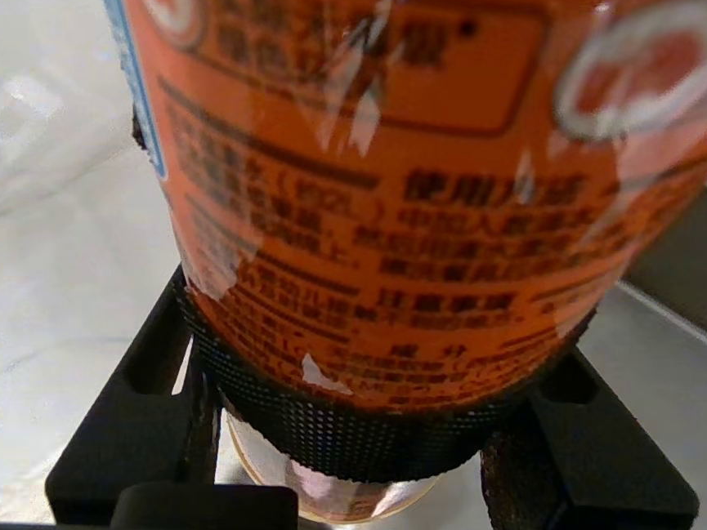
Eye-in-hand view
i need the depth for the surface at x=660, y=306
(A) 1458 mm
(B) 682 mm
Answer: B
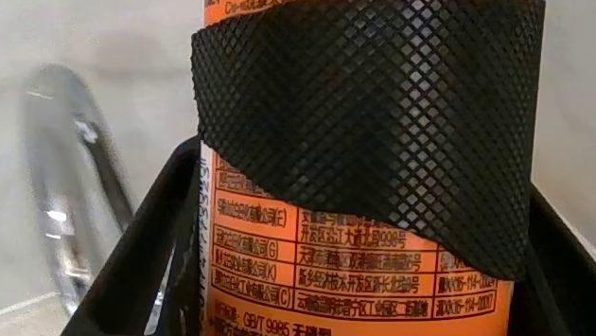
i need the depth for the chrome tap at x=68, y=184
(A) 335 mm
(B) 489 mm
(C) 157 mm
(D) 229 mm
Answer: B
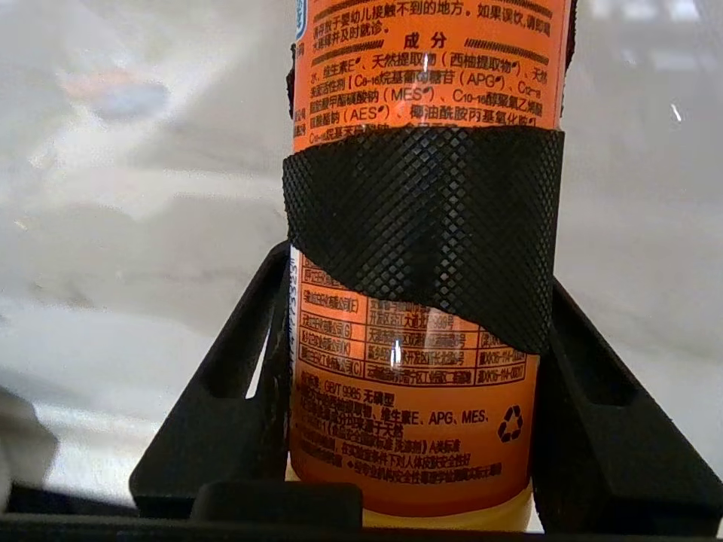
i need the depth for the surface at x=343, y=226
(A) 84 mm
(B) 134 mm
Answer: A
